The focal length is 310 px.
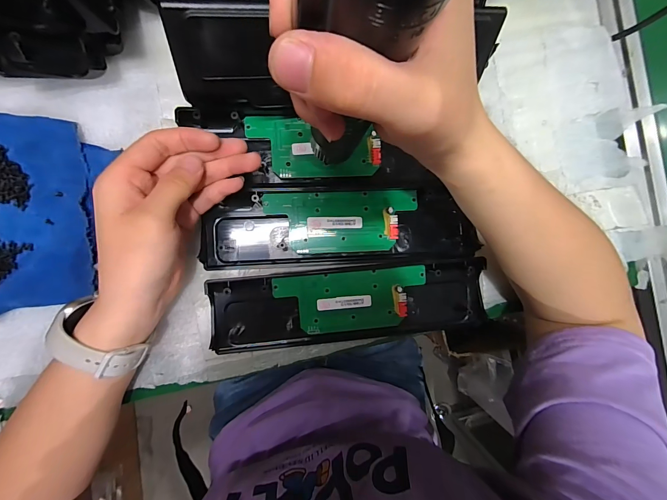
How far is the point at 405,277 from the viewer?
28.9cm

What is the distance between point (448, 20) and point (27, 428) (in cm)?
34.9

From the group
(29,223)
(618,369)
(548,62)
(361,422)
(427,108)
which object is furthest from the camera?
(361,422)

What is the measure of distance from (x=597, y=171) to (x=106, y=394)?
1.573ft

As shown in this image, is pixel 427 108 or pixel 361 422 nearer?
pixel 427 108

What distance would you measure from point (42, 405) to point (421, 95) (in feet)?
1.01

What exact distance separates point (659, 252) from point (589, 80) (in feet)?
0.62

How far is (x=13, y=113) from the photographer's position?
0.26 meters

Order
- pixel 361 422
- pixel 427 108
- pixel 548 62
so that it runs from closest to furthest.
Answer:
pixel 427 108, pixel 548 62, pixel 361 422

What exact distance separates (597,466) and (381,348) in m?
0.30

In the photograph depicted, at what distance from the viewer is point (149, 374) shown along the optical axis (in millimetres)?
280

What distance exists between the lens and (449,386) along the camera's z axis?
1.12m

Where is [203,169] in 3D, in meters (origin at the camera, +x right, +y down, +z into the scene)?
(-0.093, -0.057, 0.223)

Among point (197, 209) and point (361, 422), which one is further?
point (361, 422)

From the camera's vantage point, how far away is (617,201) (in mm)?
317

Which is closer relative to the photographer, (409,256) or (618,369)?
(618,369)

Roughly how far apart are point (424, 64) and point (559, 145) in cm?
28.6

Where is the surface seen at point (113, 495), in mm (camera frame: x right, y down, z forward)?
(-539, 602, 768)

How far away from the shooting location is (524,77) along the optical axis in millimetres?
309

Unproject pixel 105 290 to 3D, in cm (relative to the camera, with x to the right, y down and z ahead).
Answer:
(-14.5, 2.6, 20.0)

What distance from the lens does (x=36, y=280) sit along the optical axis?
0.841ft

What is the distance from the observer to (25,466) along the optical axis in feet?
0.72

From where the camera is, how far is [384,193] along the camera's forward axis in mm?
288
